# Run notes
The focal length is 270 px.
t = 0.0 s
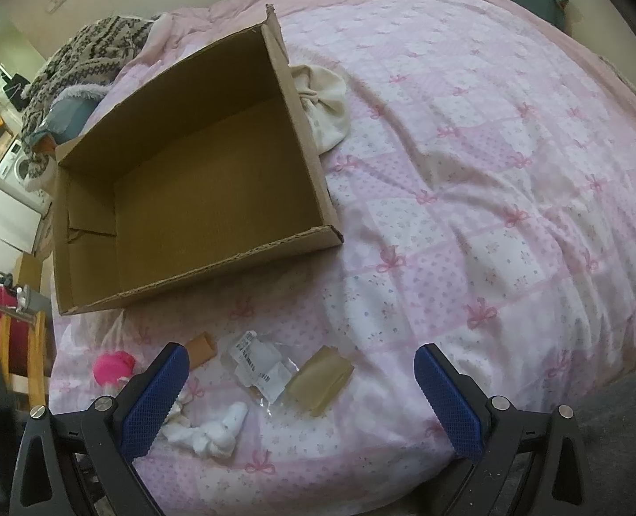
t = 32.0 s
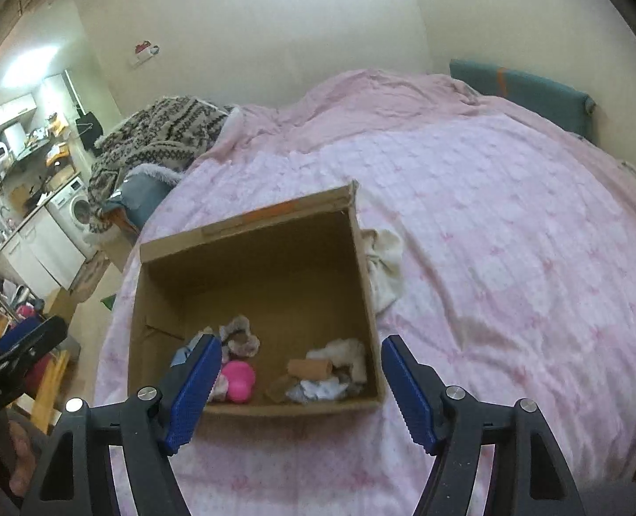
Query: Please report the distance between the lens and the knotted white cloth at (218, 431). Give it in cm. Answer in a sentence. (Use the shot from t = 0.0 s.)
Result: Its depth is about 15.2 cm.
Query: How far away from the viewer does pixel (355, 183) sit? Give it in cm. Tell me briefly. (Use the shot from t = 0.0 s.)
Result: About 26.1 cm.
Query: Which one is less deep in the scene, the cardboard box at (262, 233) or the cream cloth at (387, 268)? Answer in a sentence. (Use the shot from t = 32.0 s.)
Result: The cardboard box is in front.
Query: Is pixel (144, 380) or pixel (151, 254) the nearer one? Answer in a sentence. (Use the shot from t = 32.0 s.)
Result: Pixel (144, 380) is nearer the lens.
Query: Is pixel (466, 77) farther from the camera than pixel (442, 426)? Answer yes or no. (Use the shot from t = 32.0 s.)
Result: yes
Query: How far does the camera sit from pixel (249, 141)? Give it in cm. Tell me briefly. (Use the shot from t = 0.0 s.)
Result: 25.8 cm, roughly.
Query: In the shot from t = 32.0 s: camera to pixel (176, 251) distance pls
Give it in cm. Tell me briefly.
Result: About 30.0 cm from the camera.
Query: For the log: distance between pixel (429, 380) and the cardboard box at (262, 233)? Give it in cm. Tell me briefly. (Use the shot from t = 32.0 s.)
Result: Roughly 23.9 cm.
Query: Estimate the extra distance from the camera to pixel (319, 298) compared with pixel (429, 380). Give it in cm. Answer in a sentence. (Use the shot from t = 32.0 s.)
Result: That's about 25.6 cm.
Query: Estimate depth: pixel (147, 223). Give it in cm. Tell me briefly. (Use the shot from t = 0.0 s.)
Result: Somewhere near 27.5 cm.
